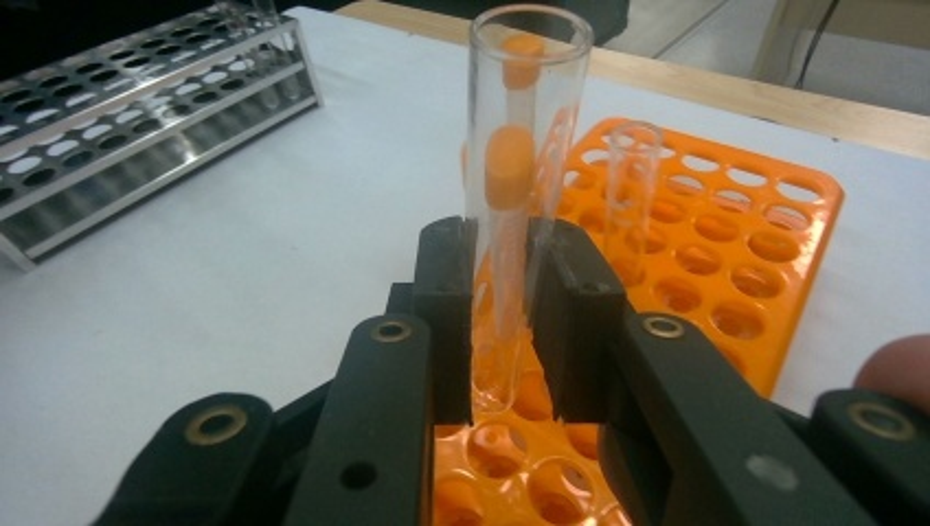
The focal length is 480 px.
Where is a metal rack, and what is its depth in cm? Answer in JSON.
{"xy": [117, 117], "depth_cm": 32.5}
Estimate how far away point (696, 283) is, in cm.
18.6
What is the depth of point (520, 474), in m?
0.14
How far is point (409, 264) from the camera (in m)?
0.28
